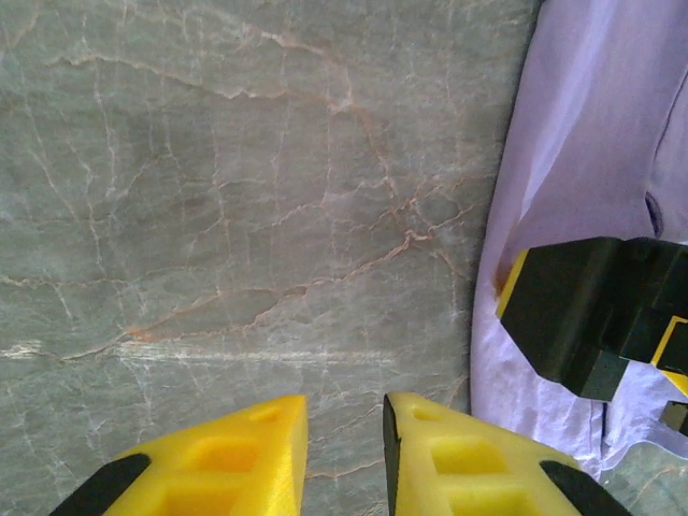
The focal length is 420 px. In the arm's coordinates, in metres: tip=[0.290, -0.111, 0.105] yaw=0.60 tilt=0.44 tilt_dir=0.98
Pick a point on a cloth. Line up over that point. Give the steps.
Cloth: pixel (596, 156)
Spot straight below the gripper: (255, 284)
Offset right in the picture ~ 0.187 m
Offset up in the picture ~ 0.045 m
Picture right, in the arm's axes = (cos(yaw), sin(yaw)) = (cos(0.60), sin(0.60)) = (0.825, 0.565)
Picture up, in the arm's axes = (-sin(yaw), cos(yaw)) = (-0.565, 0.825)
Move = offset right * picture right + offset up * picture up = 0.187 * (0.825, 0.565) + 0.045 * (-0.565, 0.825) = (0.129, 0.143) m
New position = tip + move = (0.290, -0.111) + (0.129, 0.143) = (0.419, 0.032) m
Length of the move = sqrt(0.129**2 + 0.143**2) = 0.193 m
Lined up already (within 0.02 m)? 0.193 >= 0.02, so no
